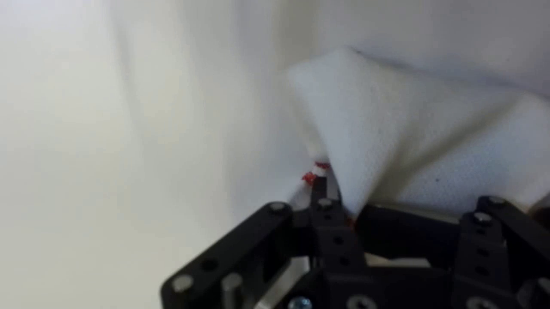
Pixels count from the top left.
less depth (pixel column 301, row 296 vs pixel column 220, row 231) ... pixel column 301, row 296
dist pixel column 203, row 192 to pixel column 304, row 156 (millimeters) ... 65
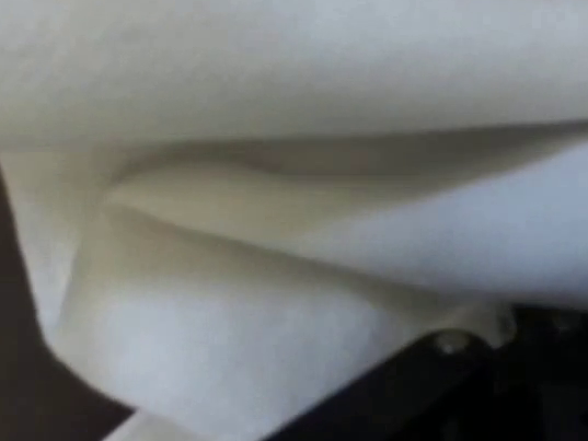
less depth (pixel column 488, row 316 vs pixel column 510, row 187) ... pixel column 510, row 187
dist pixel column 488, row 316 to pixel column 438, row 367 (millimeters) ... 27
